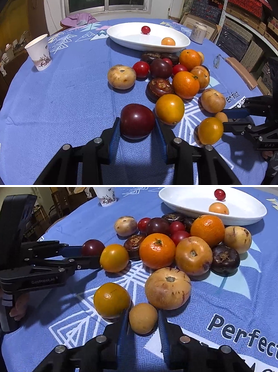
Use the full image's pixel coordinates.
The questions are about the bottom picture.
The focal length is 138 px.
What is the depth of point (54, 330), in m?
0.141
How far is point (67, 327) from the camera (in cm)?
14.1
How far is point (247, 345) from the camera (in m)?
0.091
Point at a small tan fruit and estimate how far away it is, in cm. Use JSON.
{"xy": [143, 318], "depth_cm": 11.4}
